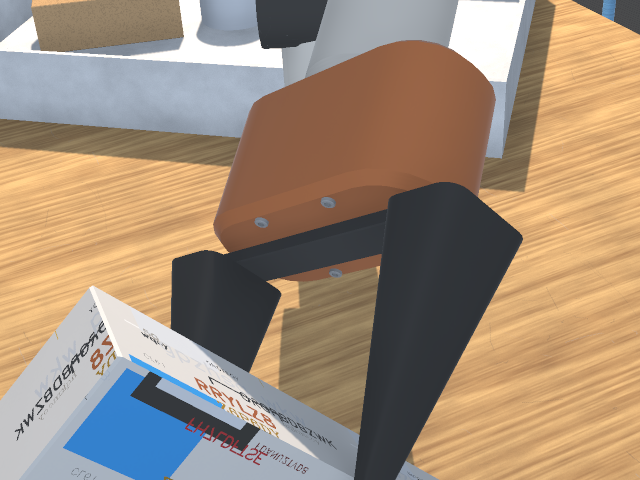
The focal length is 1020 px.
Tell me which of point (x=634, y=242) and point (x=525, y=17) sits nearer to the lens. -> point (x=634, y=242)
Looking at this photo, what's the depth of point (x=40, y=115)? (in cm) -> about 101 centimetres
Depth of point (x=535, y=145) from the viewer? (in cm) -> about 93 centimetres
What's the distance to point (x=136, y=39) from the camera position? (in cm) -> about 115 centimetres
how far is it point (x=535, y=145) to point (x=267, y=98)
(in cm) -> about 57 centimetres
